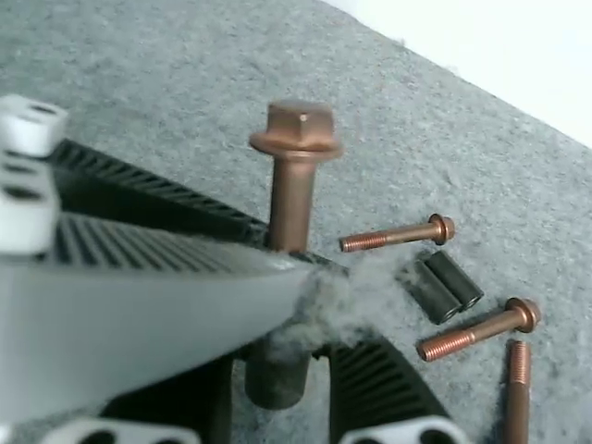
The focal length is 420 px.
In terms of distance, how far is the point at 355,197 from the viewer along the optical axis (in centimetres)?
27.9

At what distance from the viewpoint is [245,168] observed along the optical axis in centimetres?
27.6

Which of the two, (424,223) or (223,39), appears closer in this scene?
(424,223)

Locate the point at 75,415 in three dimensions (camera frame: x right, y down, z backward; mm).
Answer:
(-90, 75, -162)

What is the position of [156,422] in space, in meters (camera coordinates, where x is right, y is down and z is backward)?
(-0.026, 0.035, -0.072)

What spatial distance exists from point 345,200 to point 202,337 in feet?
0.708

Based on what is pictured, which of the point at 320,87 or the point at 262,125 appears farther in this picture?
the point at 320,87

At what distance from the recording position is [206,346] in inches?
2.69

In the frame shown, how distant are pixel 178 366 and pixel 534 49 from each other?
428 mm

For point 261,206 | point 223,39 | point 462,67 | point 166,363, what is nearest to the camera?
point 166,363

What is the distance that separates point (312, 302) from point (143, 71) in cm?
29.0

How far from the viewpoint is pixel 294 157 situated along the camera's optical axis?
8.9 centimetres

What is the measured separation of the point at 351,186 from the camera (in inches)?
11.26

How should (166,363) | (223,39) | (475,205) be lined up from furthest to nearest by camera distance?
1. (223,39)
2. (475,205)
3. (166,363)

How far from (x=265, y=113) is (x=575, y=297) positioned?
246mm

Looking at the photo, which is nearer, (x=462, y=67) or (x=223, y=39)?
(x=223, y=39)

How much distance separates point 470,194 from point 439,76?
0.566 feet

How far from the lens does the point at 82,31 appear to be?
34.6 cm

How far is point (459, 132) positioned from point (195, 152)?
8.77 inches

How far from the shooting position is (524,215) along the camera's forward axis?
0.994 feet

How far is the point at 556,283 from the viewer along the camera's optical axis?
26.5 centimetres

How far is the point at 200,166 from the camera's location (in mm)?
268

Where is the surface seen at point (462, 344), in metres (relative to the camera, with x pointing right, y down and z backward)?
(0.079, 0.062, -0.213)
